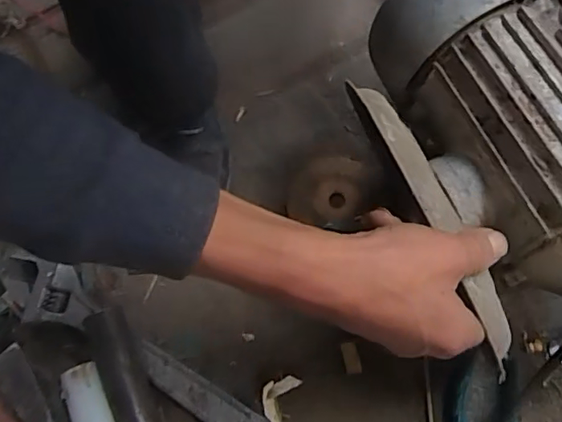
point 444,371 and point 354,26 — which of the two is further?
point 354,26

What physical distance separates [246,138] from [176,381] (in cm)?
24.6

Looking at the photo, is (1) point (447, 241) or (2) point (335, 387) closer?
(1) point (447, 241)

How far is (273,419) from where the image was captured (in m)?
0.464

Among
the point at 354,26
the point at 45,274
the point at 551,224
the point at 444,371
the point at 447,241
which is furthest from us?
the point at 354,26

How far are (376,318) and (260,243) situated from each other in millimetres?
72

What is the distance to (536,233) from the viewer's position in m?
0.350

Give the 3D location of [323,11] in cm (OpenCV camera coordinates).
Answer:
(5.1, -23.8, 62.5)

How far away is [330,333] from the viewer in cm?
48.5

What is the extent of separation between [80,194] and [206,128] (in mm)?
289

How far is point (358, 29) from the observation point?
606mm

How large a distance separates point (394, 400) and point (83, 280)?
0.996 ft

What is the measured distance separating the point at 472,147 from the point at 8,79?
30.1cm

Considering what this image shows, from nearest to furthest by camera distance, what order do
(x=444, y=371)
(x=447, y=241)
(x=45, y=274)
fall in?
(x=447, y=241) → (x=444, y=371) → (x=45, y=274)

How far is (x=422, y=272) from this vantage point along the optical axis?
274 millimetres

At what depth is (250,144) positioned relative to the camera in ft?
1.838

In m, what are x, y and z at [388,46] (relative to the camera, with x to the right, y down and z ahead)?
(0.089, -0.136, 0.433)

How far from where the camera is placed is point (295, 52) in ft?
1.998

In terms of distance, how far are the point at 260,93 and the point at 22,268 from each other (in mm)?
296

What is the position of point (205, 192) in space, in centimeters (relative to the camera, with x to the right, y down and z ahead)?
(-3.6, -1.0, 26.4)

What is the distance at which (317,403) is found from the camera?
1.531 feet

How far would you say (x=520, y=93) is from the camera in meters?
0.360
